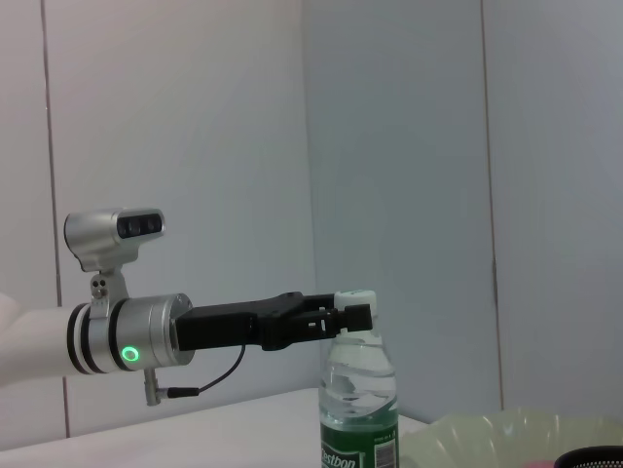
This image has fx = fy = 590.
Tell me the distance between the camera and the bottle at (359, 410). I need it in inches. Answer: ~16.6 inches.
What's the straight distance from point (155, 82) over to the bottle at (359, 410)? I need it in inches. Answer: ~23.7 inches.
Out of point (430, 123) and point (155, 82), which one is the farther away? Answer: Point (155, 82).
